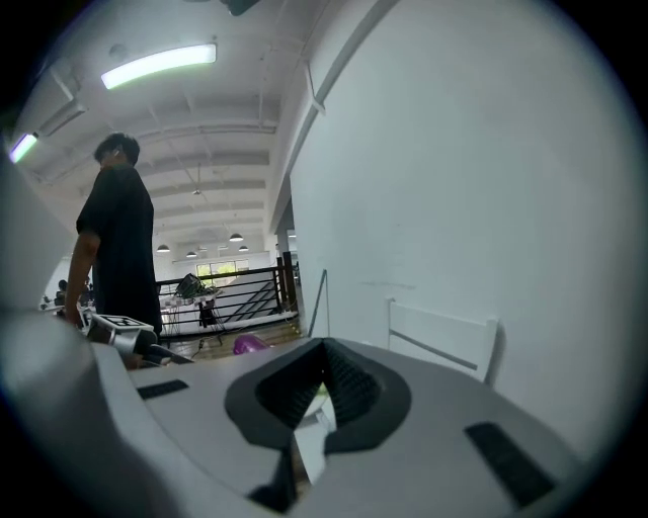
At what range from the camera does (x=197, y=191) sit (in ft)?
9.07

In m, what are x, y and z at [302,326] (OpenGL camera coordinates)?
(-0.360, -1.050, -2.271)

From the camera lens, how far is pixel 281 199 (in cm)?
235.1

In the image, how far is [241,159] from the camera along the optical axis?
2.75 meters

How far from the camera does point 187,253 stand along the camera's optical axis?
459.5cm

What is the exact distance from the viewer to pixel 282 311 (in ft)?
9.19

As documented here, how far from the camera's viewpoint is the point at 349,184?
64.2 centimetres

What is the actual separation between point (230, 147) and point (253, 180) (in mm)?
1533

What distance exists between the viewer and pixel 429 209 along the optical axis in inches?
13.28

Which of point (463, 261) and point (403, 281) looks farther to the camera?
point (403, 281)

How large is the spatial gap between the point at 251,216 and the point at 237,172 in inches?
85.62

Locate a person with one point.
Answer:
[117,243]

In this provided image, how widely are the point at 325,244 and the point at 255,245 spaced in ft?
17.32

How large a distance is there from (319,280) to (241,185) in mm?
4189

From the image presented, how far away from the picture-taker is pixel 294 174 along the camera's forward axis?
152.3 cm

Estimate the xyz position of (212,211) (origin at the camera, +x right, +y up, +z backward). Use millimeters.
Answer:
(-3815, 1600, -4365)

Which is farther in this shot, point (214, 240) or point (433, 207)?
point (214, 240)

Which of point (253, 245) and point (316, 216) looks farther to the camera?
point (253, 245)

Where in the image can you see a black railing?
[228, 294]
